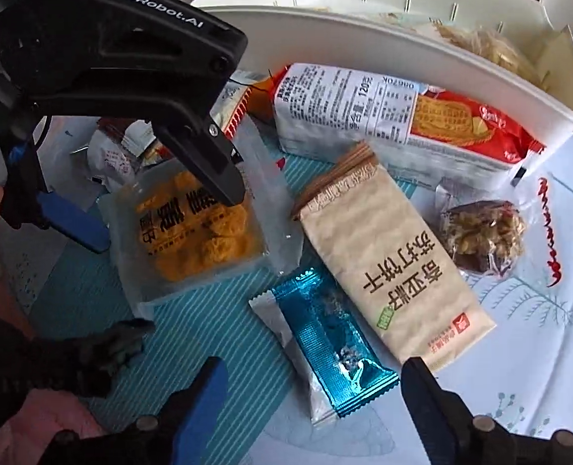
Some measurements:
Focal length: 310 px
what depth is the surface at 185,301 at
Answer in centimeters.

18.8 centimetres

The surface at 446,207 vs the surface at 497,182: is the first one nearer the camera? Reply YES or NO.

NO

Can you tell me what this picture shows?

Black robot grippers are around a table of packaged snacks, including a shiny blue packet, a brown packet and a clear-wrapped clustered snack, with a white container behind them.

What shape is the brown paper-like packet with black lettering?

It is a long rectangle.

Give me the range from the camera to the surface at 202,396. Answer in centimeters.

8.4 centimetres

Does the spot at pixel 223,306 or the surface at 355,404 sit farther from the camera?

the spot at pixel 223,306

